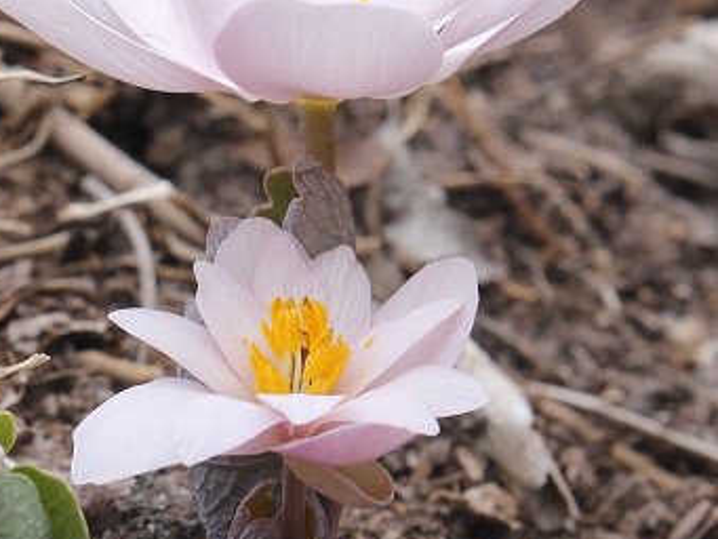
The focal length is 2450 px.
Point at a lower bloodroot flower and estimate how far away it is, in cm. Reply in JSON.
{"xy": [291, 369], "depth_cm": 18.7}
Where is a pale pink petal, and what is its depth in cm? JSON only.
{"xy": [91, 38], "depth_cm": 18.7}
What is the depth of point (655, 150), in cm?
34.7
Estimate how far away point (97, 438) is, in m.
0.180
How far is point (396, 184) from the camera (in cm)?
29.5
